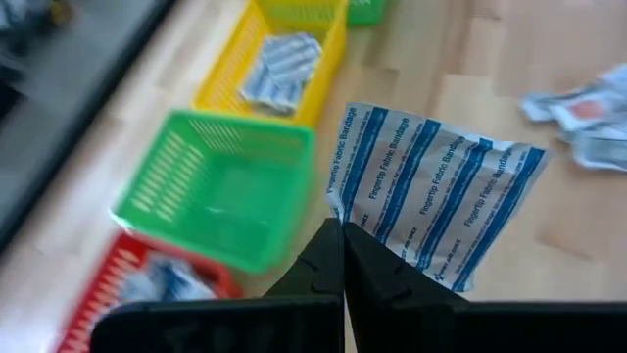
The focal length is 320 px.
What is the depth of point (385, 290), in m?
0.063
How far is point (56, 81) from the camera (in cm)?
215.1
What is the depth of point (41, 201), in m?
0.373
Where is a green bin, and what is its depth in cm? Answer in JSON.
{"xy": [220, 188], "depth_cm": 31.1}
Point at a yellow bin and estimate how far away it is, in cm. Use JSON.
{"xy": [284, 59], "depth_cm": 33.1}
